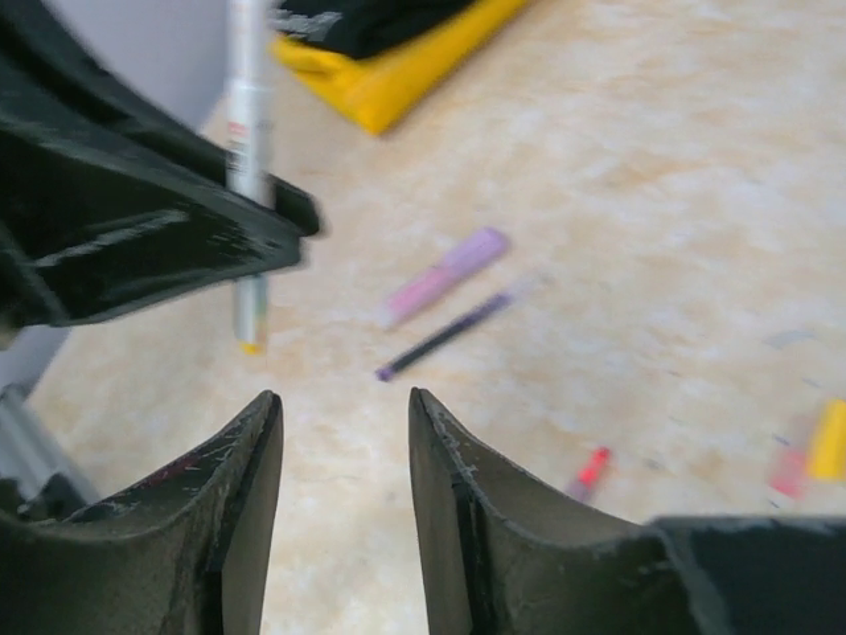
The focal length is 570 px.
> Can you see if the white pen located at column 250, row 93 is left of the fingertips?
Yes
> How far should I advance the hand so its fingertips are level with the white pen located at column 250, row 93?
5.9 centimeters more.
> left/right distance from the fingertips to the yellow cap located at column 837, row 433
24.2 centimeters to the right or so.
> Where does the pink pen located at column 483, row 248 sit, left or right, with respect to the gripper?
right
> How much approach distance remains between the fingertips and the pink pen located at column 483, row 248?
About 24.1 centimeters along the axis.
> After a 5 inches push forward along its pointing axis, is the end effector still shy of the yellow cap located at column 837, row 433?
No
